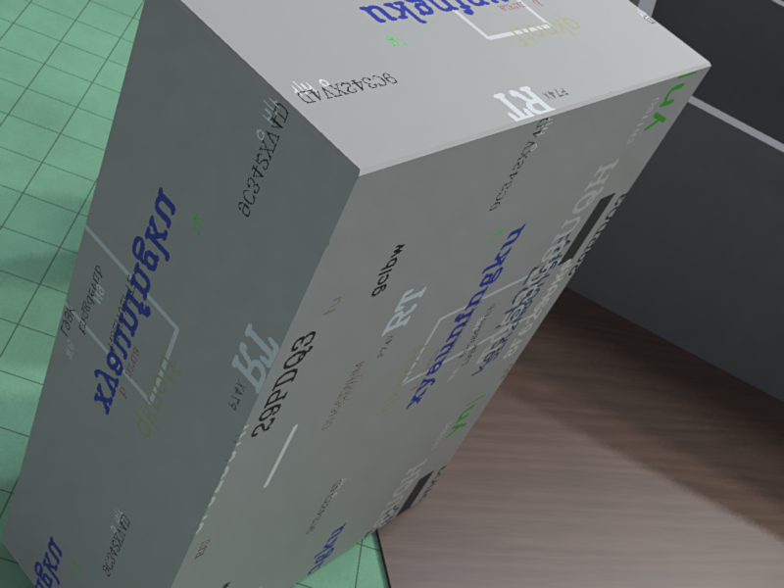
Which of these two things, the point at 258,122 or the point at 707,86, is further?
the point at 707,86

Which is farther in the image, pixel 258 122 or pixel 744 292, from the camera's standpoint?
pixel 744 292

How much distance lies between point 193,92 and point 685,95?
0.486 ft

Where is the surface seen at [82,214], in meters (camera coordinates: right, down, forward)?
(-0.134, -0.035, 0.479)

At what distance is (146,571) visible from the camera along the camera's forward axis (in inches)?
11.67

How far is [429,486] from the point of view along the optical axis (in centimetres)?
42.5

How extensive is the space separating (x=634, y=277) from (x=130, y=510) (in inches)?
13.21

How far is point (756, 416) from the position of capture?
0.556m

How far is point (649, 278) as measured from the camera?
55.7 cm

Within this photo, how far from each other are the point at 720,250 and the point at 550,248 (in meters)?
0.246

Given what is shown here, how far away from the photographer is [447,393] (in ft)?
1.145

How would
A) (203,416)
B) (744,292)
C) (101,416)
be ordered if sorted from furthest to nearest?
(744,292)
(101,416)
(203,416)

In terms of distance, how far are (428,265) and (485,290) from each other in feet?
0.157

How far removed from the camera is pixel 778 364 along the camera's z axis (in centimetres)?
56.2

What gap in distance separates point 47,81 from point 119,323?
306 mm

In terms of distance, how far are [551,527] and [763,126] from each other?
0.361 meters

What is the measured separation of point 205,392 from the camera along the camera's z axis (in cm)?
25.4

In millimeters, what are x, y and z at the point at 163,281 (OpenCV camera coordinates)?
(-52, -3, 252)

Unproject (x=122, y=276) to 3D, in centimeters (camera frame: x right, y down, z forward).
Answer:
(-6.5, -0.4, 26.3)

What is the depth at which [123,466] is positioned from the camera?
0.288 m

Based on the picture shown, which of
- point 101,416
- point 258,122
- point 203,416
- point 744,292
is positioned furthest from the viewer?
point 744,292

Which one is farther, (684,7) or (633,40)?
(684,7)

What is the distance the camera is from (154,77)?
0.765 ft
